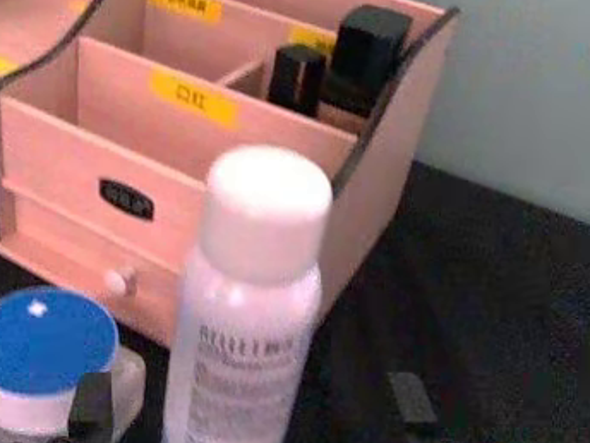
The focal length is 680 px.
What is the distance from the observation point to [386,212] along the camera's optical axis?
41.4 centimetres

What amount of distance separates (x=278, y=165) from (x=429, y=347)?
196 millimetres

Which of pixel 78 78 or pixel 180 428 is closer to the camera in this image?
pixel 180 428

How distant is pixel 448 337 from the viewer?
362mm

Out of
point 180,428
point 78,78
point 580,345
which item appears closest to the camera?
point 180,428

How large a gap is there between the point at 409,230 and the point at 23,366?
10.53 inches

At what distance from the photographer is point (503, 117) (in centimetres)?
48.5

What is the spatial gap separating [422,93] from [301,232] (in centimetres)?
20.7

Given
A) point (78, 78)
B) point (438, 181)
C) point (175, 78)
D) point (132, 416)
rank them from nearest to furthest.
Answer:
point (132, 416) < point (175, 78) < point (78, 78) < point (438, 181)

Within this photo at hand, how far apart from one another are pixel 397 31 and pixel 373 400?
166 millimetres

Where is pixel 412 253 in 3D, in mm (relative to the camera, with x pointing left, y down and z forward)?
(-69, 19, 416)

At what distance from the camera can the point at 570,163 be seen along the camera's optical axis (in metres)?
0.482

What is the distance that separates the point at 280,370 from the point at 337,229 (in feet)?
0.345

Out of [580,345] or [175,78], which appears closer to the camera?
[175,78]

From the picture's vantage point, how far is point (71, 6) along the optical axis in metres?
0.430

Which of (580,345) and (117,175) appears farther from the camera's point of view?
(580,345)

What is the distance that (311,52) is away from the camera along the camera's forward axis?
326 mm

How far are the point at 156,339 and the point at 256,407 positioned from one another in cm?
11.8

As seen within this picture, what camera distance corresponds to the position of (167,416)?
0.236 meters

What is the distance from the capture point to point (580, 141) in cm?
47.2

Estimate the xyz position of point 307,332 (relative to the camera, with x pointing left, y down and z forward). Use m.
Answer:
(-0.003, 0.033, 0.206)

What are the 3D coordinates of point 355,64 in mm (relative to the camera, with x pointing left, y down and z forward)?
(-27, -71, 305)

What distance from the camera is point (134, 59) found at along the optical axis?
1.079 feet
